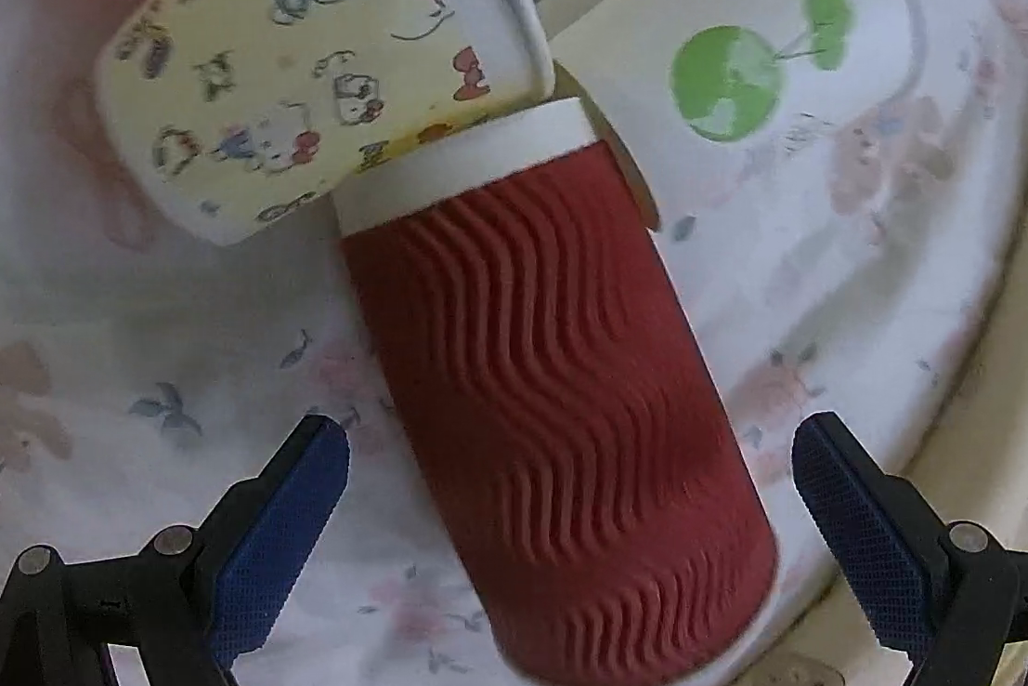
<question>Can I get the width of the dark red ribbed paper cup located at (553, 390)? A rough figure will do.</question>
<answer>6 cm</answer>
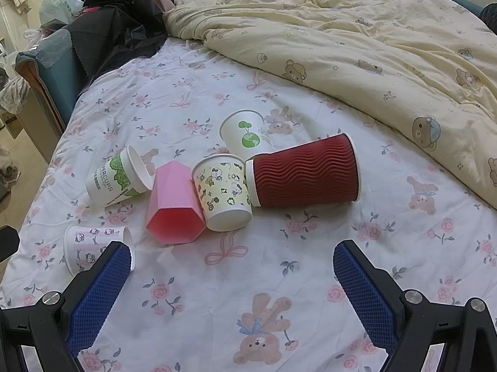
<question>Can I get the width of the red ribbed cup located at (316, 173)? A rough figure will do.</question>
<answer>7 cm</answer>
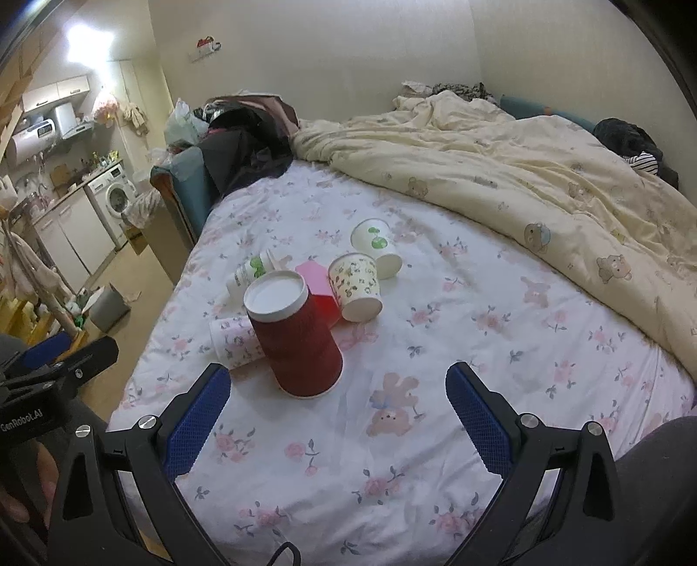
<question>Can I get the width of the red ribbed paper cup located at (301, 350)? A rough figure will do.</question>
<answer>6 cm</answer>
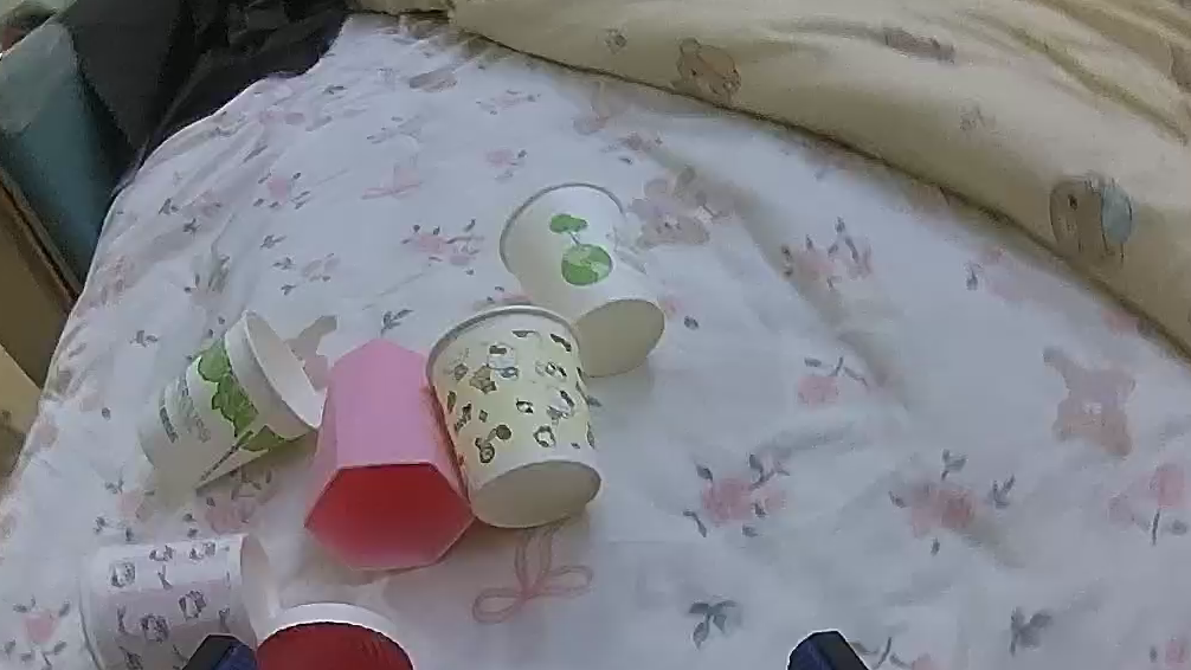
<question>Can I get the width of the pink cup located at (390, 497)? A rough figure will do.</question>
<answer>5 cm</answer>
